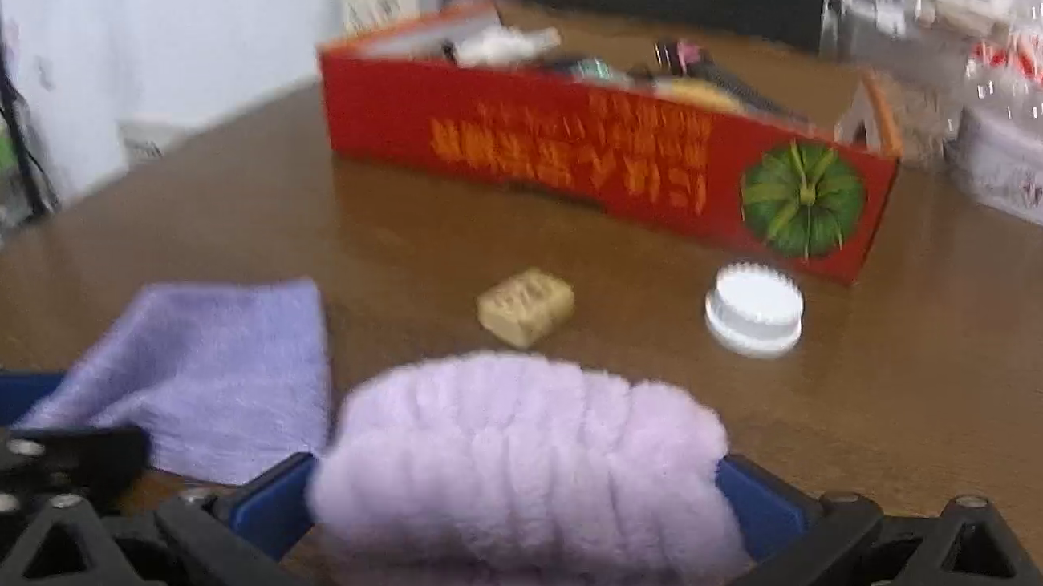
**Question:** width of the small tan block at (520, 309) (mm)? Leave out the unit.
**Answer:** 34

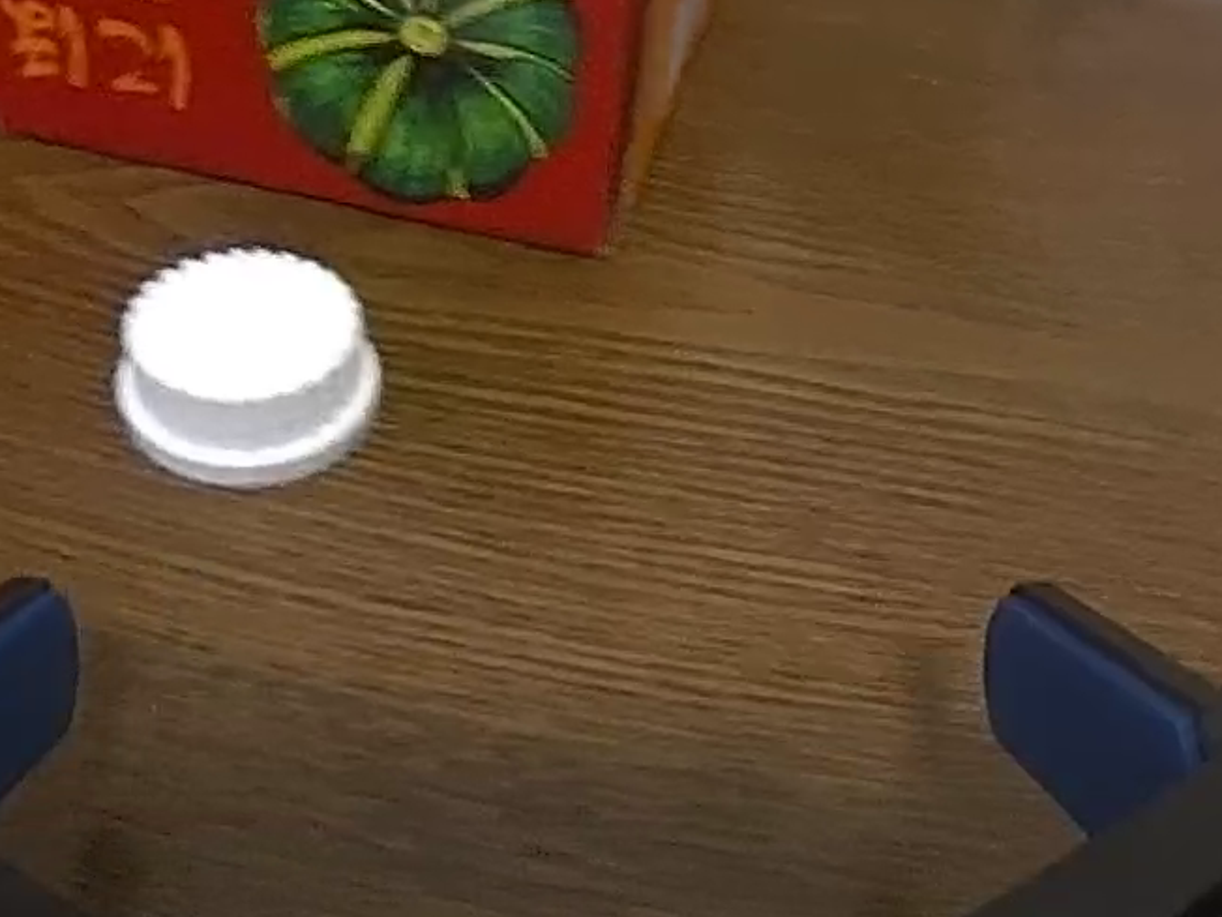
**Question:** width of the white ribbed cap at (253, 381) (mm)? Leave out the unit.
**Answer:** 40

